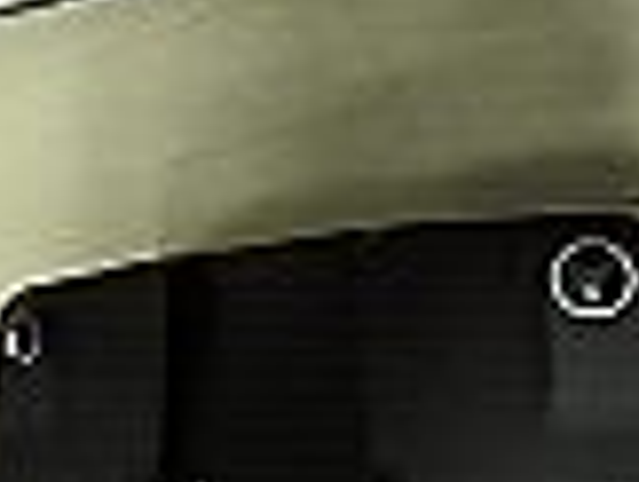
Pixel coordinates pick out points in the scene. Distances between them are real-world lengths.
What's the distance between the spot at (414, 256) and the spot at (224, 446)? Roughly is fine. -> 25cm.
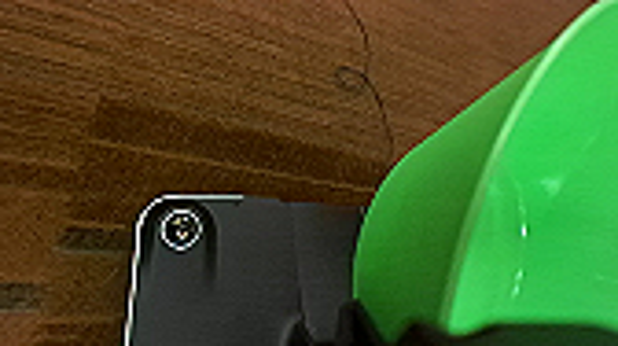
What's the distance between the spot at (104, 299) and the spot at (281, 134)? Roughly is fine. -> 55cm.
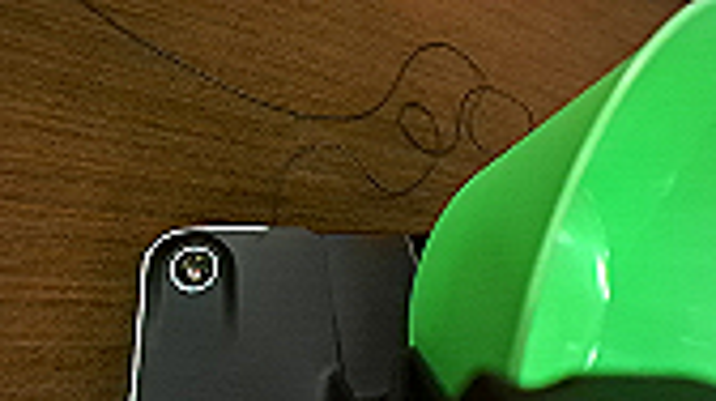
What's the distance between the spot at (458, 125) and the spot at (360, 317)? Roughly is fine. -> 80cm.
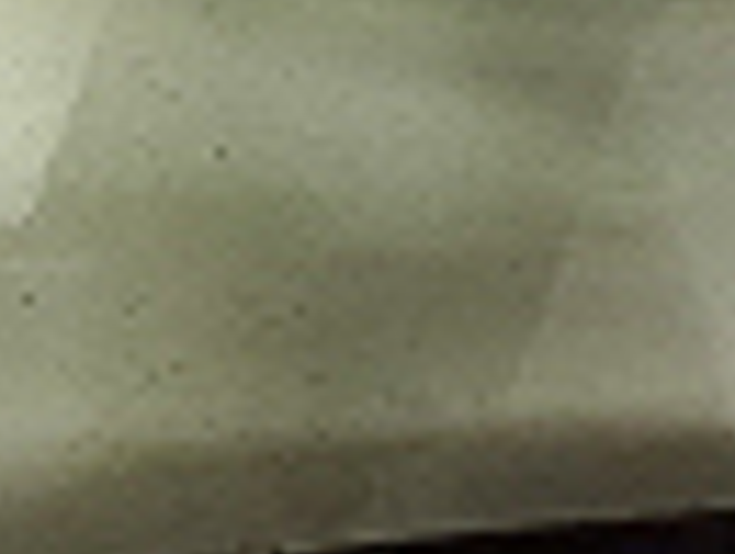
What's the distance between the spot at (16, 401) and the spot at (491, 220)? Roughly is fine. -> 39cm.
